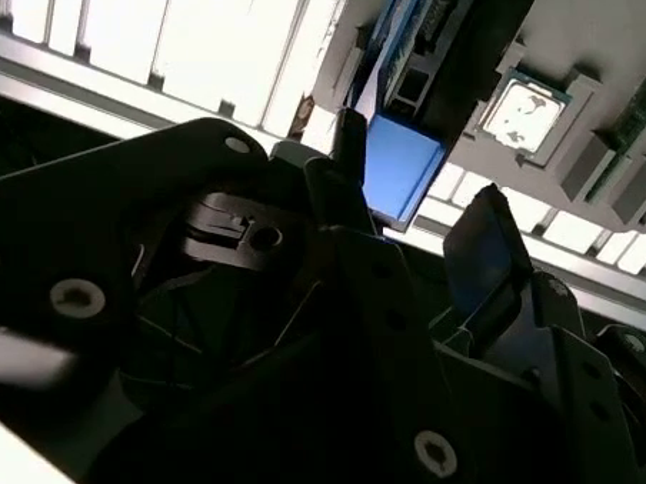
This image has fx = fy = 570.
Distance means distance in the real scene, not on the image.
Pixel x=570, y=79 and pixel x=80, y=100: distance?
261 millimetres
How far is pixel x=20, y=96 from where the picture was taken?
318 millimetres
what is distance of the disk at pixel x=402, y=163 to the camera
150 millimetres
which is nearer, pixel x=570, y=79 or pixel x=80, y=100
Pixel x=570, y=79
Say the depth of pixel x=403, y=434.
64 millimetres
distance from camera to pixel x=415, y=381?
72 millimetres
Depth to pixel x=92, y=74, please.
309 millimetres
Estimate the camera's range to pixel x=382, y=307.
83 millimetres
